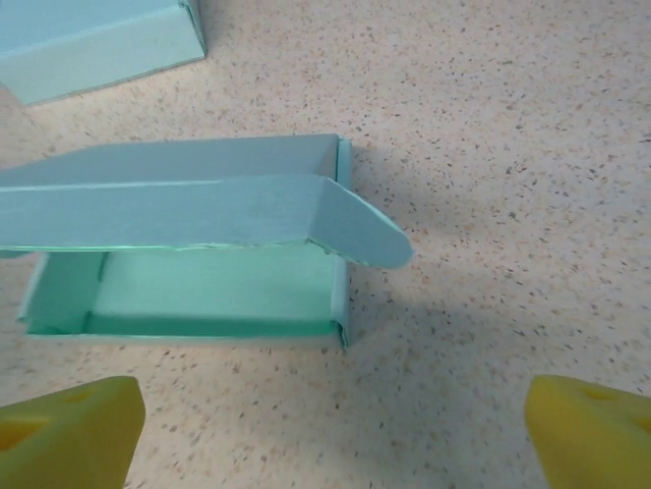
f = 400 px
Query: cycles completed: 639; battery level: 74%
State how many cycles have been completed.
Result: 639 cycles have been completed.
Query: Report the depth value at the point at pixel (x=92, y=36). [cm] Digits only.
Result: 28.1
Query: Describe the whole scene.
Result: A light teal cardboard box with its lid partly open sits on a pale speckled surface, showing an empty-looking interior. Part of another item of similar colour is visible at the top left. Two yellow gripper fingers come into view at the bottom corners.
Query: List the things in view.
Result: An open teal cardboard box, part of a second teal box-like item, two yellow gripper fingers and a speckled surface are in view.
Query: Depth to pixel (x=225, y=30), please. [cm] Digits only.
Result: 33.1
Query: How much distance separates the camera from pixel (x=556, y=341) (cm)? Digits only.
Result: 19.2
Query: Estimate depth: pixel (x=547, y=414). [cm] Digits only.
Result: 8.5
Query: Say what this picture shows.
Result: The picture shows a gripper's view of a pale blue-green cardboard box with its lid raised on a speckled surface.
